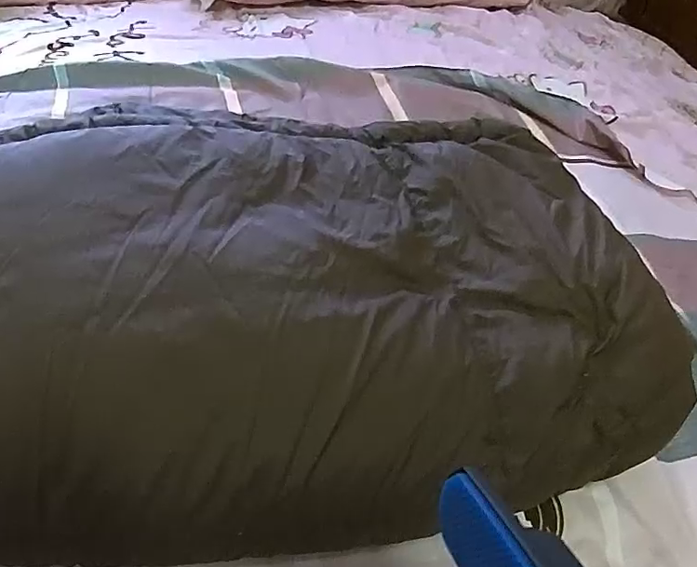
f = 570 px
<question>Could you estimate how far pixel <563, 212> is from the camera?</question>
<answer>0.33 m</answer>
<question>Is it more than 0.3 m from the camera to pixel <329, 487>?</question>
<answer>no</answer>
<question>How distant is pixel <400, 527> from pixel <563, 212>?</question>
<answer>0.20 m</answer>
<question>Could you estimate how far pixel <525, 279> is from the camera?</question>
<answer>0.30 m</answer>
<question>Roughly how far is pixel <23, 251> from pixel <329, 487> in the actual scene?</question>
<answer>0.17 m</answer>
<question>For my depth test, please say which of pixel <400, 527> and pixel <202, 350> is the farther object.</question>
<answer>pixel <400, 527></answer>
